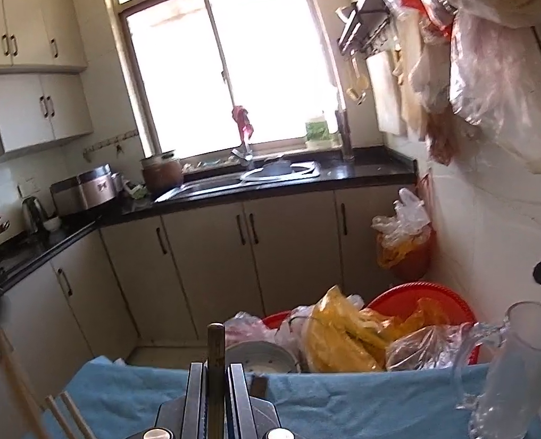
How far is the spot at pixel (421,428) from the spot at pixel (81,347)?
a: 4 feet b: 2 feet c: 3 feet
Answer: a: 4 feet
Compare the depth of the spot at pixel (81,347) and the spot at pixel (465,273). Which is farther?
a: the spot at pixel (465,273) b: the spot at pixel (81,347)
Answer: b: the spot at pixel (81,347)
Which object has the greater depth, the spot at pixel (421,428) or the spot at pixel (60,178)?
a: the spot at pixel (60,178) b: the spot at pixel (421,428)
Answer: a: the spot at pixel (60,178)
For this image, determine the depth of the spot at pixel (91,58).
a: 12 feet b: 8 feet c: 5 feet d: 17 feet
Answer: c: 5 feet
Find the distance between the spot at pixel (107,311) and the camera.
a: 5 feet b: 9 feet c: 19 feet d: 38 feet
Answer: a: 5 feet
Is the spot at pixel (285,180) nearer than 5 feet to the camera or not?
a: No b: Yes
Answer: b: Yes
